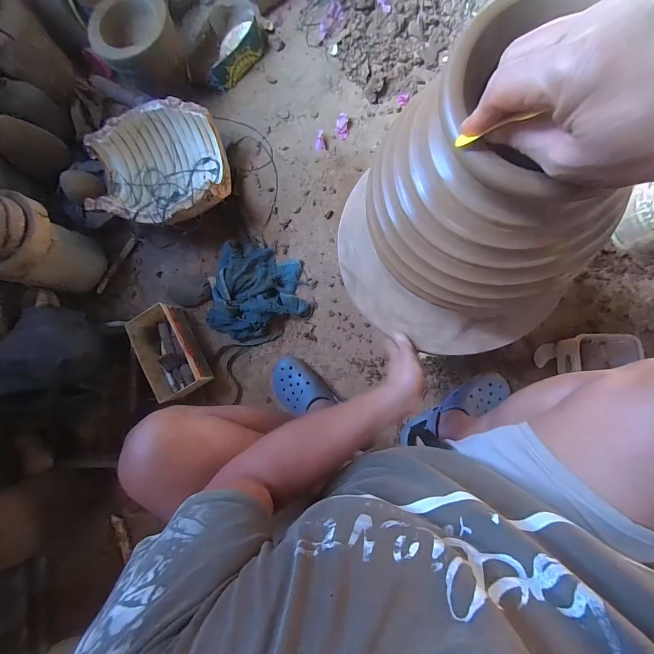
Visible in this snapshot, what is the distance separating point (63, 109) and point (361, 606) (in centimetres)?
134.0

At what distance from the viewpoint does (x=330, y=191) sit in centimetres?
86.1

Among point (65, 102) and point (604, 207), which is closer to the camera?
point (604, 207)

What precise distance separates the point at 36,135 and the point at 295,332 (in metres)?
0.922

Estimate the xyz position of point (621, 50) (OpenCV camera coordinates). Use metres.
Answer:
(0.134, -0.127, 0.140)

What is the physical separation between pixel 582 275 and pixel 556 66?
31.70 inches

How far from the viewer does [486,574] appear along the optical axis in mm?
208

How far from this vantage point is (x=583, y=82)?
5.91 inches

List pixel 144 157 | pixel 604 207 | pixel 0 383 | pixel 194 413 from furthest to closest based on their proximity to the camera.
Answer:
pixel 144 157 → pixel 0 383 → pixel 194 413 → pixel 604 207

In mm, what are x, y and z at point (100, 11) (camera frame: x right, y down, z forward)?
(-553, -770, 748)

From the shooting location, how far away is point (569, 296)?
763 millimetres

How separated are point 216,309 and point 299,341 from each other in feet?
0.780

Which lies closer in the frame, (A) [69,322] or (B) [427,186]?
(B) [427,186]

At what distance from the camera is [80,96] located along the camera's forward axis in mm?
903

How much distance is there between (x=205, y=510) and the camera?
279 millimetres

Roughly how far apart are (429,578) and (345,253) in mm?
478

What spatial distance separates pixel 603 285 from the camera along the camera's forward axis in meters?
0.749

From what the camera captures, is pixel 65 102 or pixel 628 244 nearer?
pixel 628 244

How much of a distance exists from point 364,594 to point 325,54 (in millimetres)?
1209

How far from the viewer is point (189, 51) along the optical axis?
880 mm

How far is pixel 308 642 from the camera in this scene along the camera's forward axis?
161mm

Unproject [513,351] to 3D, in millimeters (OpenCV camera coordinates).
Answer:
(461, 61, 757)

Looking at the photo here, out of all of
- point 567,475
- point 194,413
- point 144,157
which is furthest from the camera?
point 144,157
